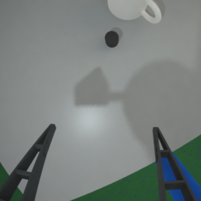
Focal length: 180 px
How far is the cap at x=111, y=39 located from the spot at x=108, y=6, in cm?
8.3 centimeters
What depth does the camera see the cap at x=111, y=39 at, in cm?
28.6 centimeters
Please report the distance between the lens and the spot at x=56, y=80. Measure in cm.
33.4 centimeters
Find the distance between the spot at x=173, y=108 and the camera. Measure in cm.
32.1 centimeters
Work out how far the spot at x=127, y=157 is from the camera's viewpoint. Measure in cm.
34.0 centimeters
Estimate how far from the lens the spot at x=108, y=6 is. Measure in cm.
31.0 centimeters
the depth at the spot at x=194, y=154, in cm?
127.6 centimeters
